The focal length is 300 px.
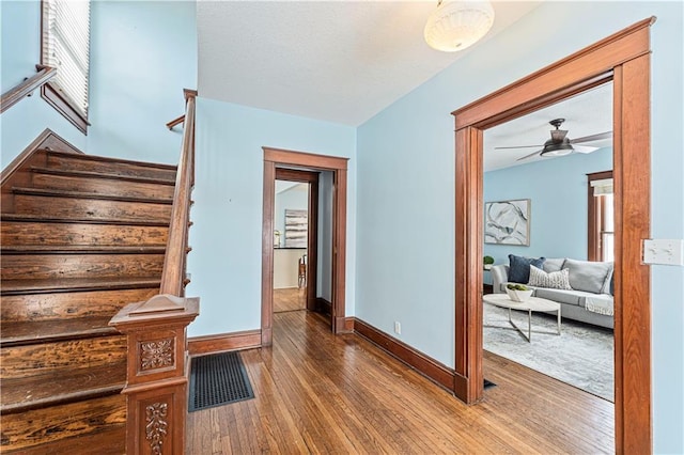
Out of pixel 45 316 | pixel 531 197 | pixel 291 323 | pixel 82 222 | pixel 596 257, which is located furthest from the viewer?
pixel 531 197

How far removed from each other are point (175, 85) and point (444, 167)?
379cm

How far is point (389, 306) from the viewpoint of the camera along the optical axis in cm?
314

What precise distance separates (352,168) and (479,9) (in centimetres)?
254

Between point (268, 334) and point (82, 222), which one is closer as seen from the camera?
point (82, 222)

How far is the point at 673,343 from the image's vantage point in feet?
4.12

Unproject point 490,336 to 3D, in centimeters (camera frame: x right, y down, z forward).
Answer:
(180, 133, 358)

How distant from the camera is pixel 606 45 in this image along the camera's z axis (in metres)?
1.48

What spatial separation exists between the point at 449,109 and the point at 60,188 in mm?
3181

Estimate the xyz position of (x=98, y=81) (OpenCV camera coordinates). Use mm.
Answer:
(-2992, -1795, 3633)

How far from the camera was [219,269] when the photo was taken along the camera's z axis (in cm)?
314

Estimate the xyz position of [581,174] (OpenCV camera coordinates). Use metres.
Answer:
(4.07, -0.90, 5.00)

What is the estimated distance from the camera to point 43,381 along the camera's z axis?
4.39ft

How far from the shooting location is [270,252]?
333cm

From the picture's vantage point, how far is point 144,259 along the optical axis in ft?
6.70

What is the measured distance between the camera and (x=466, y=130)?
89.0 inches

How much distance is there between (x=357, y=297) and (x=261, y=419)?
198cm

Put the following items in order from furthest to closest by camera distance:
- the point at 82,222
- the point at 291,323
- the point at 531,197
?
1. the point at 531,197
2. the point at 291,323
3. the point at 82,222

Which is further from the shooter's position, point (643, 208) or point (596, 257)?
point (596, 257)

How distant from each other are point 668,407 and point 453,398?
1.23m

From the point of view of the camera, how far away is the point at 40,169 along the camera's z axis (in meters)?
2.23

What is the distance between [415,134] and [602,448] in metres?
2.58
